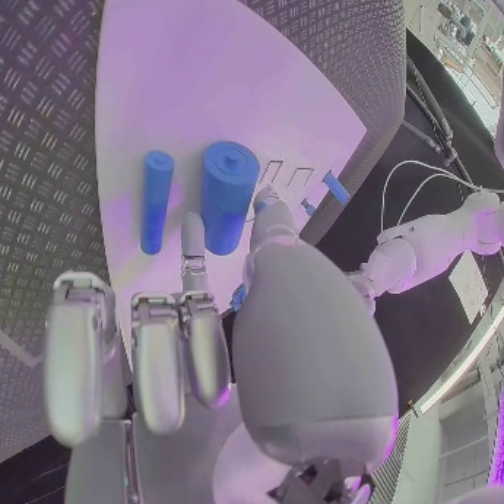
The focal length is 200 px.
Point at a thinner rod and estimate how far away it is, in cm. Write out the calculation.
Location: (155, 200)
Edges: (155, 253), (159, 151)
Size in pixels = √((159 − 155)² + (253 − 151)²) = 102 px
Real size ≈ 4.9 cm
Depth = focal length × real size ÷ size in pixels = 200 × 4.9 ÷ 102 = 9.6 cm
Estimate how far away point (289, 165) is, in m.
0.16
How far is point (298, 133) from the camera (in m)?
0.16
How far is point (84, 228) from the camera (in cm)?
9.1
